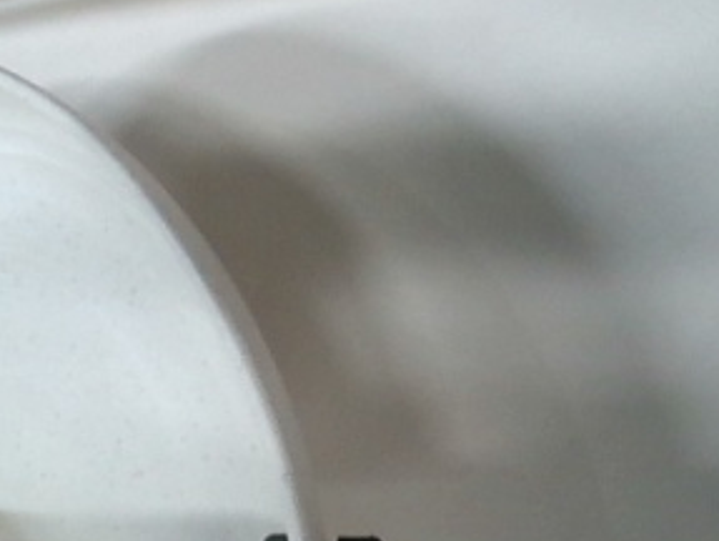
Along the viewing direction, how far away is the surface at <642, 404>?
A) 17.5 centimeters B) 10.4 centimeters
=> A) 17.5 centimeters
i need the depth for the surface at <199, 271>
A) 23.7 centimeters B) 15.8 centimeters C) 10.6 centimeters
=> B) 15.8 centimeters
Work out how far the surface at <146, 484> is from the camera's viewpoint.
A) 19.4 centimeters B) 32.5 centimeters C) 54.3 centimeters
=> A) 19.4 centimeters
